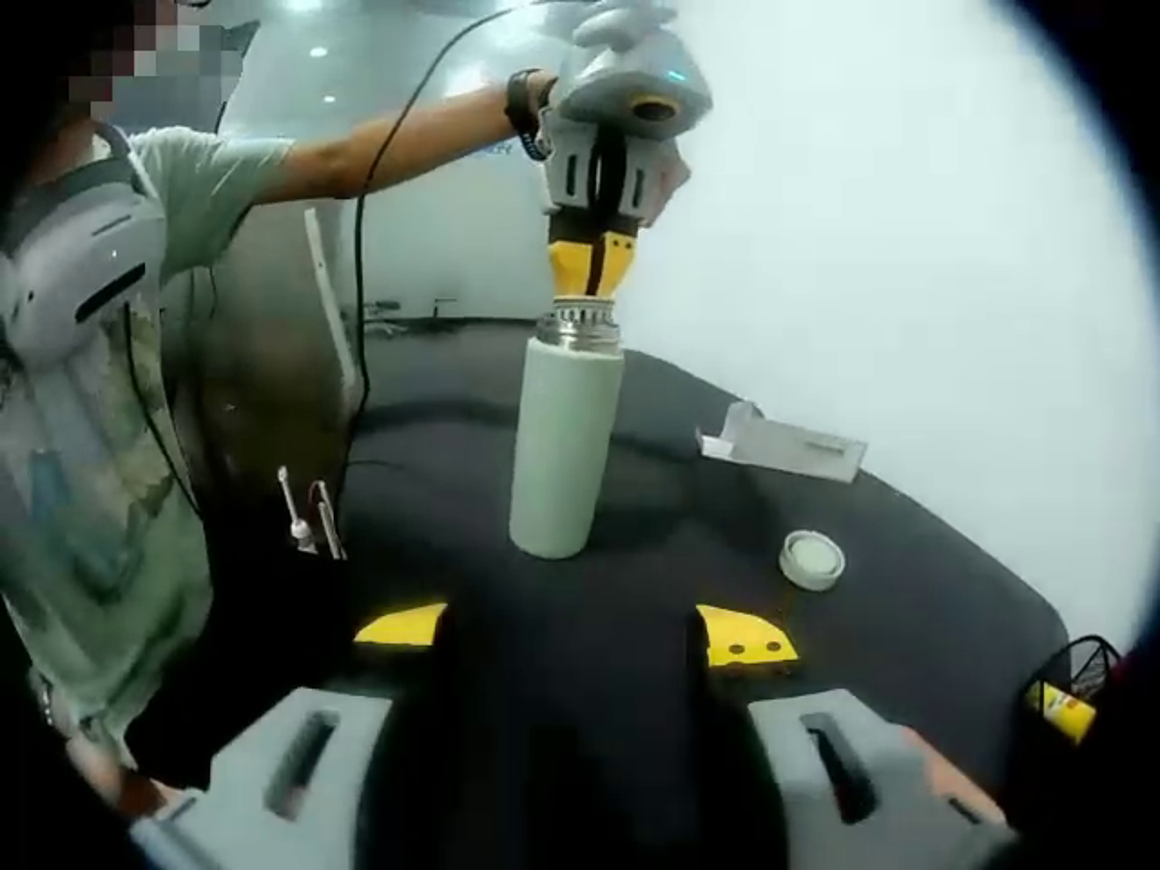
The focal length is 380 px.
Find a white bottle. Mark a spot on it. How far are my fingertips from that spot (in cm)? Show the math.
Where the fingertips would meet: pixel (608, 589), depth ≈ 12.8 cm
White bottle: pixel (573, 363), depth ≈ 21.2 cm
Ahead = object depth - fingertip depth = 21.2 - 12.8 = 8.4 cm
Right of the fingertips ≈ -1.3 cm
Down from the fingertips ≈ -9.4 cm
Total distance = sqrt(ahead^2 + right^2 + down^2) = sqrt(8.4^2 + (-1.3)^2 + (-9.4)^2) = 12.7 cm
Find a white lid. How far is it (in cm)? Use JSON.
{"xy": [811, 560], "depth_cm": 26.5}
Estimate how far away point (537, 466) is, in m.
0.243
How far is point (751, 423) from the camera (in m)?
0.433
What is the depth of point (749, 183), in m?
0.615
